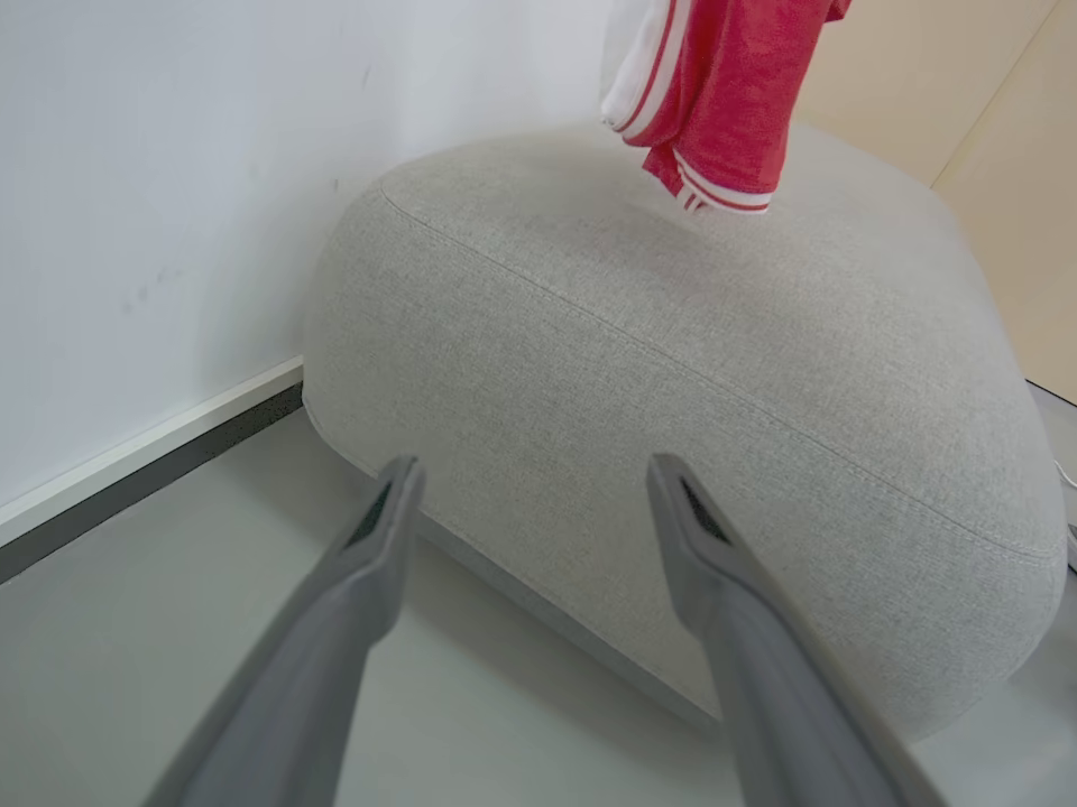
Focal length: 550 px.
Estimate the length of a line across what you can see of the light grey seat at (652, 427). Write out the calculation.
Real size ≈ 55.7 cm
Opposite edges: (309, 418), (1048, 438)
Size in the image = sqrt((1048 - 309)^2 + (438 - 418)^2) = 739 px
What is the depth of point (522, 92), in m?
0.70
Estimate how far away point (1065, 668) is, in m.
0.69
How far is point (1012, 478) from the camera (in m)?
0.31
